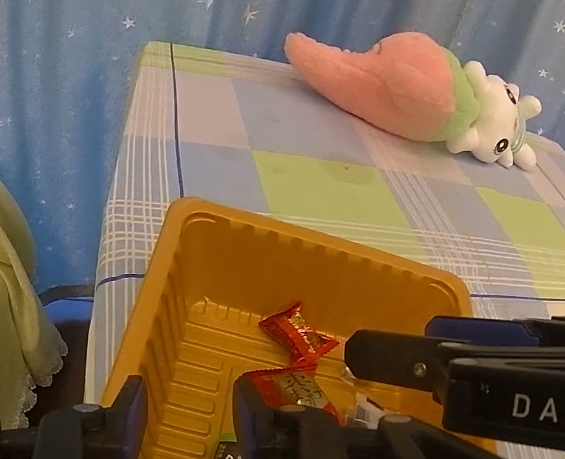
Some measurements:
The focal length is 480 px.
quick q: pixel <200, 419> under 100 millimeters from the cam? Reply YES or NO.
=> NO.
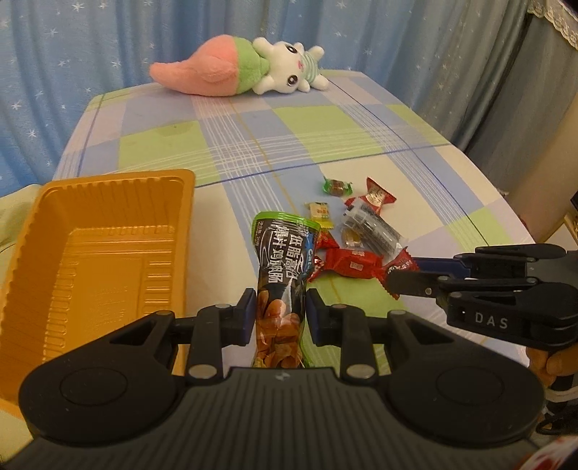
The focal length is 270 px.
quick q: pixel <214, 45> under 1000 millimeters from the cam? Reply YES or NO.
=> YES.
